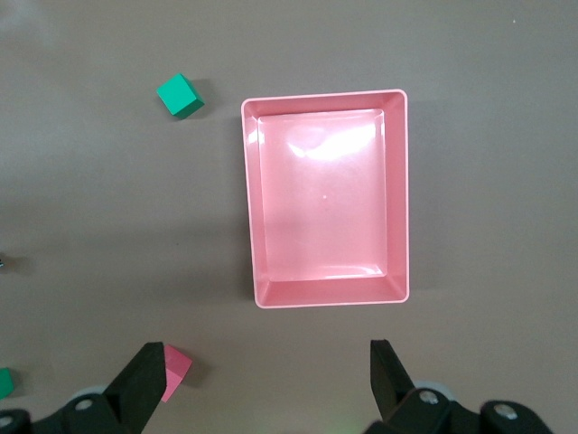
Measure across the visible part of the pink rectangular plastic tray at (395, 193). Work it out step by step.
Actual size ≈ 32.5 cm
Opposite edges: (323, 95), (333, 305)
Apparent size = √((333 - 323)² + (305 - 95)²) = 210 px
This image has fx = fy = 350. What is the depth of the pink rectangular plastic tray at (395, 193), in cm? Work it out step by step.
Distance from the camera = focal length · actual size / apparent size = 350 · 32.5 / 210 = 54.2 cm
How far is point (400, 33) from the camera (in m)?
0.578
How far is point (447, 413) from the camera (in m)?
0.097
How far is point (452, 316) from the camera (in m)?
0.647
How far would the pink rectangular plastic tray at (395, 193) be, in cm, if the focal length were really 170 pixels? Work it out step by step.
Distance from the camera = focal length · actual size / apparent size = 170 · 32.5 / 210 = 26.3 cm
